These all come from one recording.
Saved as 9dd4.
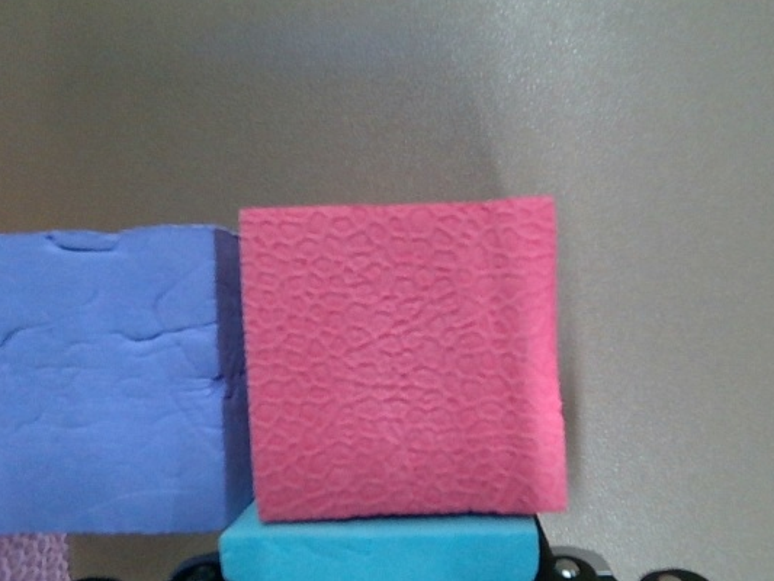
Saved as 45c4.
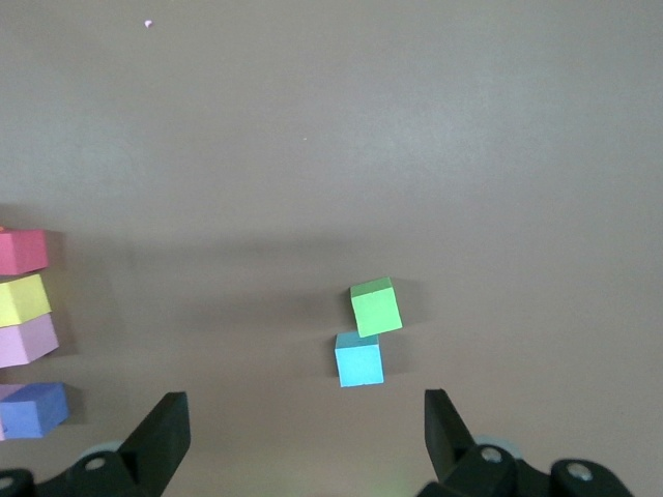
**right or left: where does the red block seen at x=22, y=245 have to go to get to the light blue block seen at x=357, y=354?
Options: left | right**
right

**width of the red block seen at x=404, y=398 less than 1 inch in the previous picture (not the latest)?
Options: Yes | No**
No

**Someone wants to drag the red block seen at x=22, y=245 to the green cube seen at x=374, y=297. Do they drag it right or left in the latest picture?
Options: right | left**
right

